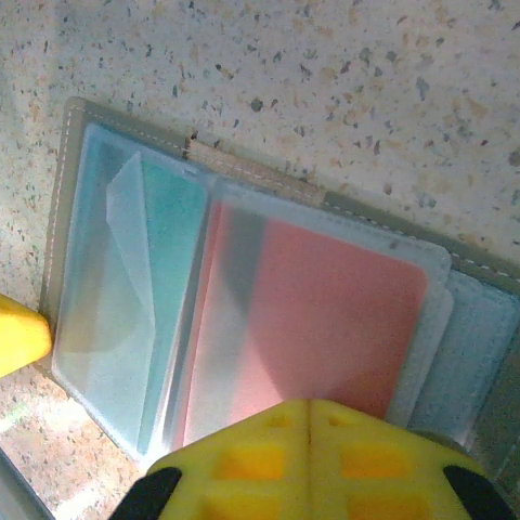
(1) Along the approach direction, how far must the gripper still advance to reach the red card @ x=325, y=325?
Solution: 0.3 in
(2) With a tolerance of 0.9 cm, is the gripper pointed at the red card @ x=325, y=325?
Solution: no
